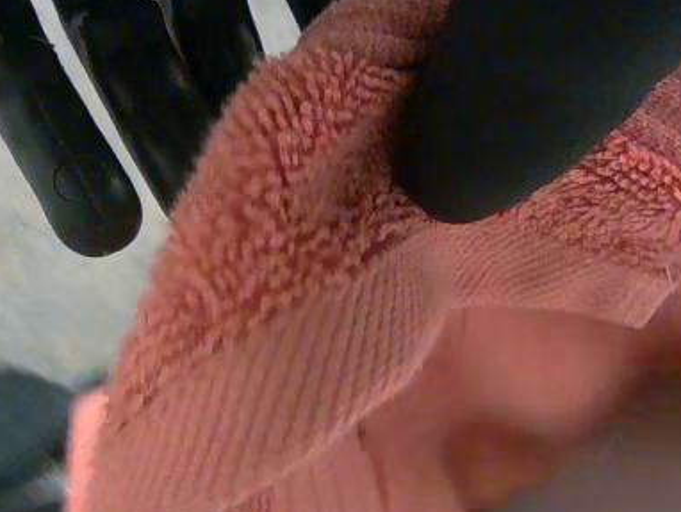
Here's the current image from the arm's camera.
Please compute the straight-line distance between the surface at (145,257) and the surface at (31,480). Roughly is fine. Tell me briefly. I get 28 cm.
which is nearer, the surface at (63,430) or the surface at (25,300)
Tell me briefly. The surface at (63,430) is closest.
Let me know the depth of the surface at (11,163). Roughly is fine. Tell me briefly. About 52 cm.
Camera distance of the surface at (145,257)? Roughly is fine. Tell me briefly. Somewhere near 57 cm.
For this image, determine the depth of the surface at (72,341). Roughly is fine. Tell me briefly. Roughly 56 cm from the viewpoint.
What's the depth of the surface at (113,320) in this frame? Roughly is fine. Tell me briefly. About 57 cm.
